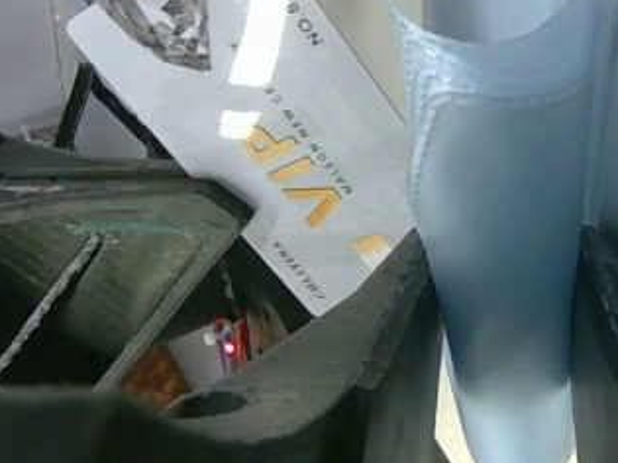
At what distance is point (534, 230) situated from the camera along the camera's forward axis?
123 mm

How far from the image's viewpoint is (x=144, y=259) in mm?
208

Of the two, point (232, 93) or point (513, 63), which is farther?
point (232, 93)

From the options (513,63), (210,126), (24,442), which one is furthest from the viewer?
(210,126)

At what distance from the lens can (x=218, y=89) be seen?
175 mm

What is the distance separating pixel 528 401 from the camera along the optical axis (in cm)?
14.1

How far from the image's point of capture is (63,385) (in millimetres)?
238

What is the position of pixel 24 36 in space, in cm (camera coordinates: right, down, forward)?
(-21.2, -15.2, 70.5)

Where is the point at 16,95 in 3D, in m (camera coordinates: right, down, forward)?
(-0.229, -0.113, 0.748)

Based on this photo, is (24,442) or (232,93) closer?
(24,442)

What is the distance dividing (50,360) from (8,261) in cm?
2.8

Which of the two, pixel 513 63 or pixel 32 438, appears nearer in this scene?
pixel 32 438

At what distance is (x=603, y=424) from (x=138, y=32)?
121 mm

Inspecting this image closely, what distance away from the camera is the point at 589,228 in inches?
5.22

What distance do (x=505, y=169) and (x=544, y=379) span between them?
0.134 feet

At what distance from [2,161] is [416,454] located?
0.153m

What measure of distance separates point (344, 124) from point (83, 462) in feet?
0.464

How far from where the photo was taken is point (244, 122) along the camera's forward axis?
17.9cm

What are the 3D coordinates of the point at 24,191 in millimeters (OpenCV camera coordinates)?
(-63, -10, 213)

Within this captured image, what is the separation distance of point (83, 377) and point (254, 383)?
160 millimetres

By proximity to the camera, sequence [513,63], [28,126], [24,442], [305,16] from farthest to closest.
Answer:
[28,126]
[305,16]
[513,63]
[24,442]

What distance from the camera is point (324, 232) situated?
0.193 meters

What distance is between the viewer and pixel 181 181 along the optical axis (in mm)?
195
